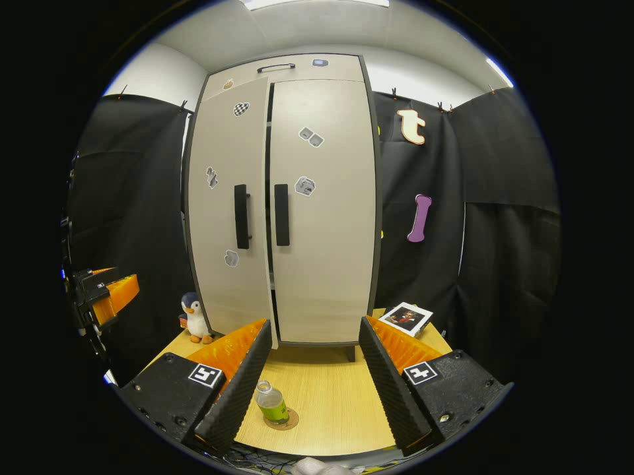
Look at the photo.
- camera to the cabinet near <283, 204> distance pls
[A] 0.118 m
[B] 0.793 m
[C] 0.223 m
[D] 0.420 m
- D
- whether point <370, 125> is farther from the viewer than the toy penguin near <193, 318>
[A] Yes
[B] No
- B
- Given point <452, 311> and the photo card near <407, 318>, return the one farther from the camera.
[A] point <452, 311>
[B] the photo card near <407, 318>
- A
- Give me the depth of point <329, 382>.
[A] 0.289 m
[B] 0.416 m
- B
